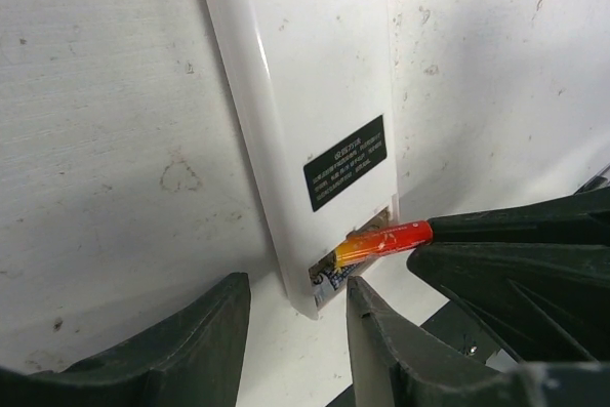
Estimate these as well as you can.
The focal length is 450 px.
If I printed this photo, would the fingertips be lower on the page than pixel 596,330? no
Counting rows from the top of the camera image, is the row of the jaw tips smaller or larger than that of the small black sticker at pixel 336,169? larger
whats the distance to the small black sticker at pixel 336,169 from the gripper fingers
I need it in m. about 0.040m
